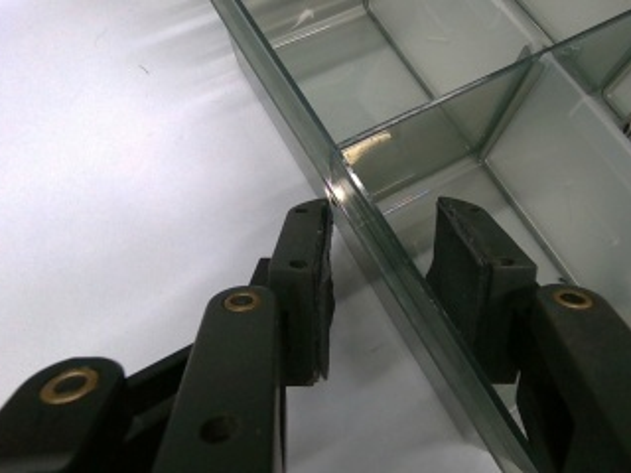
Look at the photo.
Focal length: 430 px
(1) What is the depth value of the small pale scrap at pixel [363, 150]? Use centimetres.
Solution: 8.2 centimetres
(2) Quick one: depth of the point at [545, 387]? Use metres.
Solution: 0.059 metres
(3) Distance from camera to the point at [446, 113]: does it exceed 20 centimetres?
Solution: no
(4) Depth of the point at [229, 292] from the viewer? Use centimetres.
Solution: 7.0 centimetres
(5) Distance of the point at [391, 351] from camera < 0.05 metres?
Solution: no
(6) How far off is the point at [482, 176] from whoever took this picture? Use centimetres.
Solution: 11.8 centimetres
